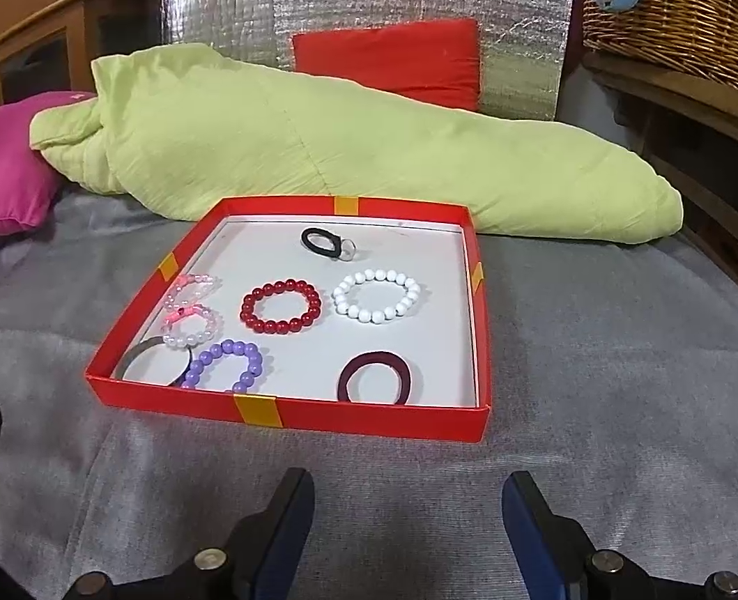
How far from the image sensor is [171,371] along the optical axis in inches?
10.96

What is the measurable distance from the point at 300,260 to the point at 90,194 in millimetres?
389

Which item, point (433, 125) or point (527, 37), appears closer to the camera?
point (433, 125)

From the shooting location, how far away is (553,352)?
296 millimetres

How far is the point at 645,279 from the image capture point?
1.270 feet

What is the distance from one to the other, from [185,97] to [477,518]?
1.699 feet

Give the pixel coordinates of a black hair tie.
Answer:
(322, 241)

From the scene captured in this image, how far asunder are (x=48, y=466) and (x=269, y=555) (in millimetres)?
245

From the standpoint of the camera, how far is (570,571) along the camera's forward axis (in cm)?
6.3

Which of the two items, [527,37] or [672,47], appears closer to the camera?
[672,47]

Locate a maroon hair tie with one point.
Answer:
(375, 377)

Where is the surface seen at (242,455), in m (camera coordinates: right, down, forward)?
(-0.073, 0.086, 0.225)

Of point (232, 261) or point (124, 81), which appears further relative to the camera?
point (124, 81)

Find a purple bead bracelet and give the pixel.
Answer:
(226, 366)

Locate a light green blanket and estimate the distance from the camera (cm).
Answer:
[362,153], 44.2 cm

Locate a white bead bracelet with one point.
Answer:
(376,296)

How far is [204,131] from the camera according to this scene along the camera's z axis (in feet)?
1.430

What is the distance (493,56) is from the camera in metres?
0.845

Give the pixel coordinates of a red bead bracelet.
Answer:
[281,306]

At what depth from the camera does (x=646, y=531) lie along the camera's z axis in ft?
0.566

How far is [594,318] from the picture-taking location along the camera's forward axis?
13.16 inches

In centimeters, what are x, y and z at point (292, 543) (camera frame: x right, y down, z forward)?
(-1.9, 5.6, 8.8)

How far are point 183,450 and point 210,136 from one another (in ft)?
1.155
